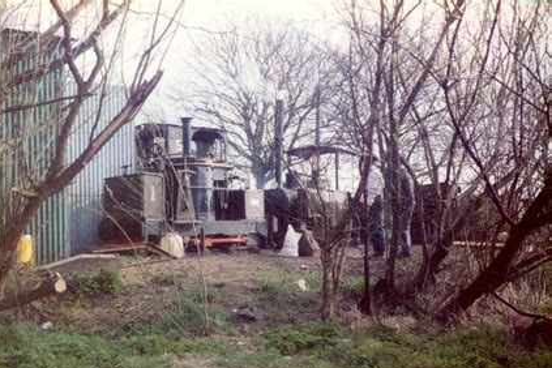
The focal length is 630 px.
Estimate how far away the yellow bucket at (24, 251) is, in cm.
717.6
